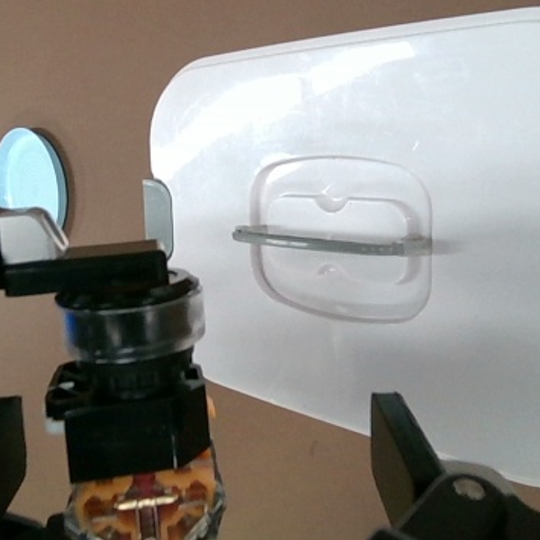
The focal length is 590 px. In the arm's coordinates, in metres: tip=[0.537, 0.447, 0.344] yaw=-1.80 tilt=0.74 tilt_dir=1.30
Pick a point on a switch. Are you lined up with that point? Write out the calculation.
Switch: at (128, 409)
Where the gripper would land if lowered straight down: (457, 280)
Offset right in the picture ≈ 0.017 m, ignoring height (the point only appears left of the landing spot because of the viewpoint)
Offset up in the picture ≈ 0.017 m, ignoring height (the point only appears below the landing spot because of the viewpoint)
Picture right, in the arm's axes = (cos(yaw), sin(yaw)) = (cos(-1.80), sin(-1.80)) = (-0.227, -0.974)
Picture up, in the arm's axes = (-sin(yaw), cos(yaw)) = (0.974, -0.227)
Move = offset right · picture right + offset up · picture up = 0.017 · (-0.227, -0.974) + 0.017 · (0.974, -0.227) = (0.013, -0.020) m
Goal = tip + move = (0.537, 0.447) + (0.013, -0.020) = (0.550, 0.427) m
Length of the move = √(0.013² + (-0.020)²) = 0.024 m
Lined up (within 0.02 m)? 0.024 ≥ 0.02, so no
